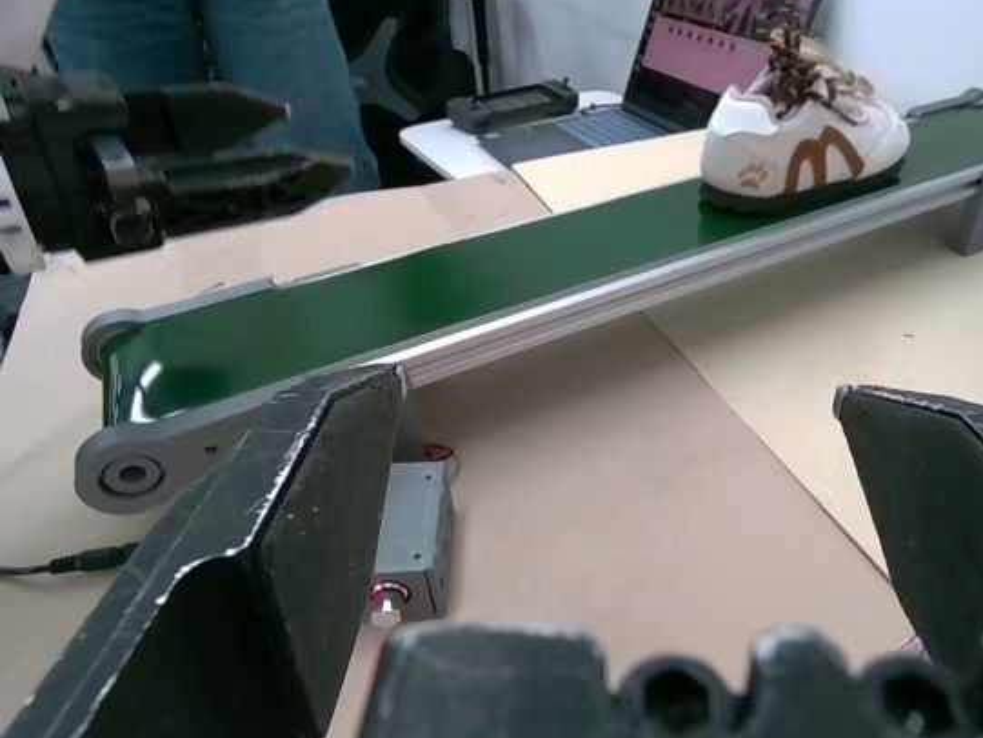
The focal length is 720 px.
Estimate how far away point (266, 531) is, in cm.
6.0
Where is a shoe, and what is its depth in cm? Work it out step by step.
Pixel: (809, 140)
Opposite edges: (746, 213), (859, 76)
Apparent size = sqrt((859 - 746)^2 + (213 - 76)^2) = 178 px
Actual size: about 10.9 cm
Depth = focal length * actual size / apparent size = 720 * 10.9 / 178 = 44.1 cm
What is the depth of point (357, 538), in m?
0.083
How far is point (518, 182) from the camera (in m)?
0.664
